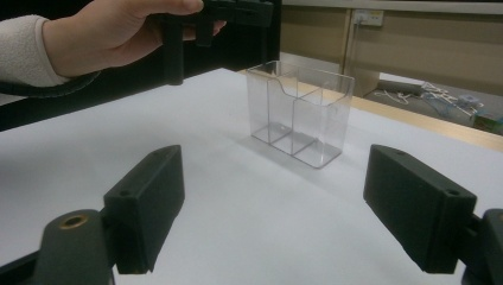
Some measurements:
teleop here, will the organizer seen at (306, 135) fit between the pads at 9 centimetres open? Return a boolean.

false

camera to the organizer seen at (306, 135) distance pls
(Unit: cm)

It's about 30.7 centimetres away.

